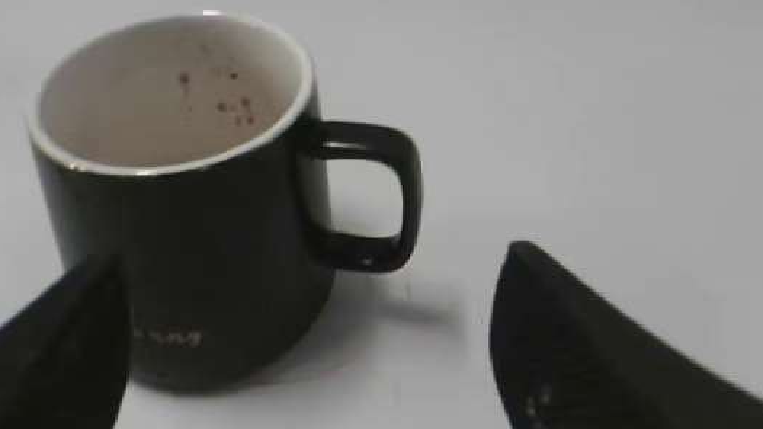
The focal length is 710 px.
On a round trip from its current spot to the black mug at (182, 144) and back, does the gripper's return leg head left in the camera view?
no
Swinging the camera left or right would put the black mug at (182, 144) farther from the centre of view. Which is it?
right
